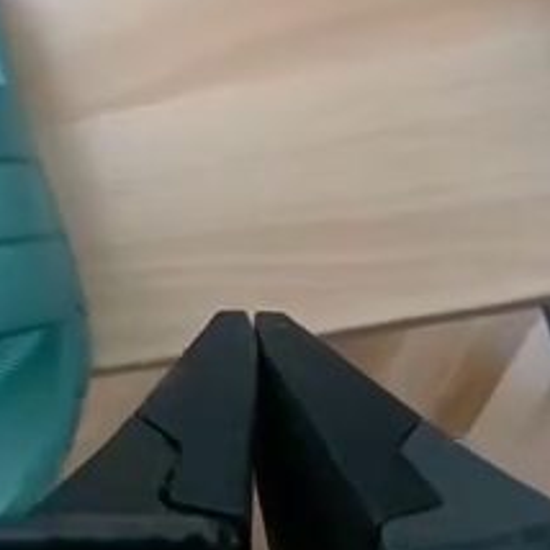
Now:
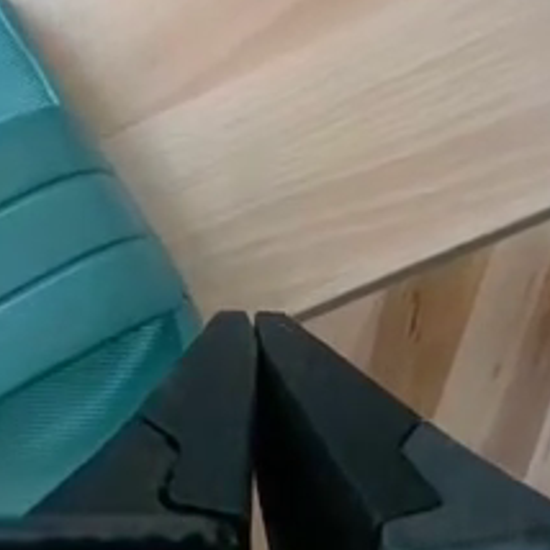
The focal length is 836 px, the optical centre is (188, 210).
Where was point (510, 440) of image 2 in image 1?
hidden
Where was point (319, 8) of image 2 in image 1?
[295, 47]
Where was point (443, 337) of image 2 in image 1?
hidden
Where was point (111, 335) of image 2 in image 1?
out of view
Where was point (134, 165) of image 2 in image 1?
[68, 160]
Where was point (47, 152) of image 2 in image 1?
out of view
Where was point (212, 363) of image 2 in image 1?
on the gripper
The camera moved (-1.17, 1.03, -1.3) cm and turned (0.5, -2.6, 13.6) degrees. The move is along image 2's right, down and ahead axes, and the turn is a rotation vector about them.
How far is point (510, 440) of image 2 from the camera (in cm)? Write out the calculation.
In image 1: hidden, so can't triangulate
Depth by eye ≈ 37.3 cm
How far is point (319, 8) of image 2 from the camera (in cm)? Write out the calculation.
In image 1: (295, 47)
Lens distortion: small
With the camera's turn undone = (295, 47) rotated by (-0.5, 2.6, -13.6) degrees = (292, 28)
Disparity in x = 292 - 319 = -27 px
Pixels from centre = 292 - 188 = 104 px
Depth = (focal length × move right - pixels from centre × move ahead) / disparity = (836 × (-1.17) - 104 × (-1.3)) / (-27) = (-978.12 - (-135.2)) / (-27) = -842.92 / (-27) = 31.2 cm
